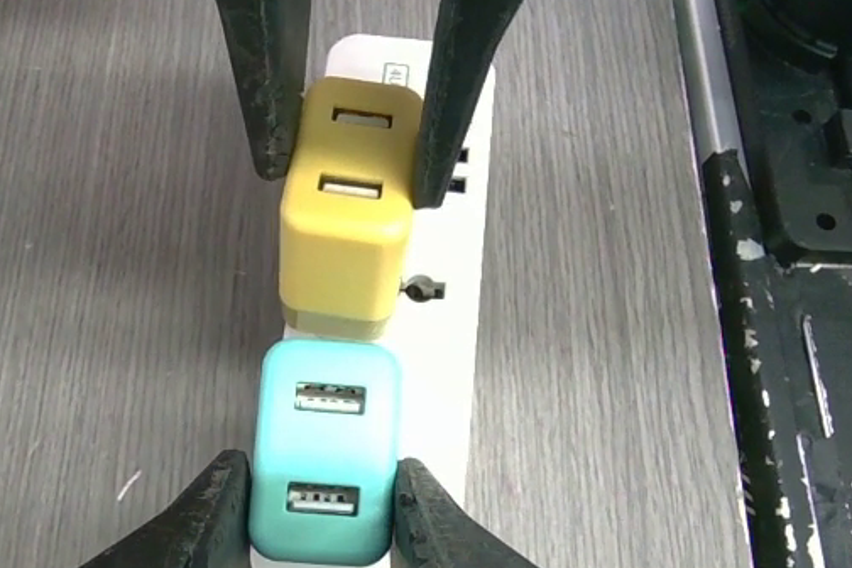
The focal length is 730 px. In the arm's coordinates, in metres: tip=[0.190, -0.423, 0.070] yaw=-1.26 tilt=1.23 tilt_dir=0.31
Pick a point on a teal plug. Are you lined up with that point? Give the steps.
Teal plug: pixel (330, 393)
Spot straight below the gripper: (315, 472)
Offset right in the picture ≈ 0.003 m
Offset up in the picture ≈ 0.010 m
Picture right, in the arm's axes = (cos(yaw), sin(yaw)) = (cos(-1.26), sin(-1.26)) = (0.306, -0.952)
Picture up, in the arm's axes = (-sin(yaw), cos(yaw)) = (0.952, 0.306)
Move = offset right × picture right + offset up × picture up = 0.003 × (0.306, -0.952) + 0.010 × (0.952, 0.306) = (0.010, 0.000) m
Goal = tip + move = (0.190, -0.423) + (0.010, 0.000) = (0.200, -0.423) m
Length of the move = √(0.010² + 0.000²) = 0.010 m
Lined up (within 0.02 m)? 0.010 < 0.02, so yes
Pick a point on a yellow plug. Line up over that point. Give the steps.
Yellow plug: pixel (345, 212)
Spot straight below the gripper: (315, 472)
Offset right in the picture ≈ 0.006 m
Offset up in the picture ≈ 0.043 m
Picture right, in the arm's axes = (cos(yaw), sin(yaw)) = (cos(-1.26), sin(-1.26)) = (0.306, -0.952)
Picture up, in the arm's axes = (-sin(yaw), cos(yaw)) = (0.952, 0.306)
Move = offset right × picture right + offset up × picture up = 0.006 × (0.306, -0.952) + 0.043 × (0.952, 0.306) = (0.043, 0.007) m
Goal = tip + move = (0.190, -0.423) + (0.043, 0.007) = (0.233, -0.416) m
Length of the move = √(0.043² + 0.007²) = 0.044 m
Lined up before moving (within 0.02 m)? 0.044 ≥ 0.02, so no
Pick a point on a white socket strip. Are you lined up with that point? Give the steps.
White socket strip: pixel (430, 337)
Spot straight below the gripper: (315, 472)
Offset right in the picture ≈ 0.029 m
Offset up in the picture ≈ 0.041 m
Picture right, in the arm's axes = (cos(yaw), sin(yaw)) = (cos(-1.26), sin(-1.26)) = (0.306, -0.952)
Picture up, in the arm's axes = (-sin(yaw), cos(yaw)) = (0.952, 0.306)
Move = offset right × picture right + offset up × picture up = 0.029 × (0.306, -0.952) + 0.041 × (0.952, 0.306) = (0.048, -0.015) m
Goal = tip + move = (0.190, -0.423) + (0.048, -0.015) = (0.238, -0.438) m
Length of the move = √(0.048² + (-0.015)²) = 0.050 m
Lined up (within 0.02 m)? 0.050 ≥ 0.02, so no
